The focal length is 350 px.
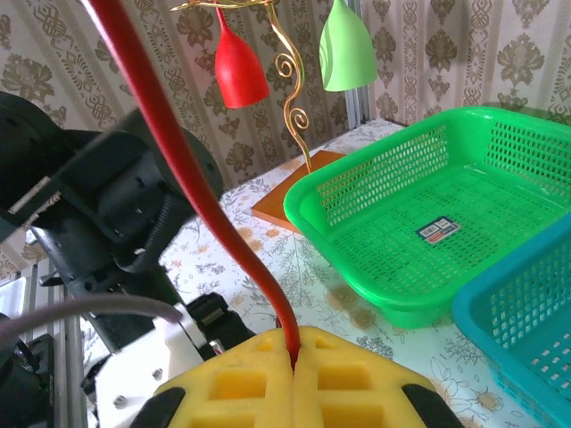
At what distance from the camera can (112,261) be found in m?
0.216

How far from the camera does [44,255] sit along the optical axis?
2.142 feet

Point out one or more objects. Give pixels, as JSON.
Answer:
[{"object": "red cable", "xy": [178, 143]}]

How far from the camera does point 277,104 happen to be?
2.507 feet

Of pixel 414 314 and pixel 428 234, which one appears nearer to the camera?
pixel 414 314

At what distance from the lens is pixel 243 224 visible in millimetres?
606

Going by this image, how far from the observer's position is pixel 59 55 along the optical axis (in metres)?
0.536

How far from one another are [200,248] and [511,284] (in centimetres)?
44.1

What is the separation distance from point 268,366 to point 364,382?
20 mm

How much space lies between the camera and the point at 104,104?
0.597 meters

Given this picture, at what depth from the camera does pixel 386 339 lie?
38.4 cm

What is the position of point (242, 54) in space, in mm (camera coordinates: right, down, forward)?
(-73, -254, 553)

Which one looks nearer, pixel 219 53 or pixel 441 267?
pixel 441 267

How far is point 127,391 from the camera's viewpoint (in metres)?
0.165

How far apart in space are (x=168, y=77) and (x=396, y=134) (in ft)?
1.363

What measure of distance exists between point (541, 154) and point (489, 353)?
0.363 meters

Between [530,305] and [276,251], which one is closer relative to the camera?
[530,305]

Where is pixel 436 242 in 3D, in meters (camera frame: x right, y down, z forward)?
(0.201, 0.038, 0.470)
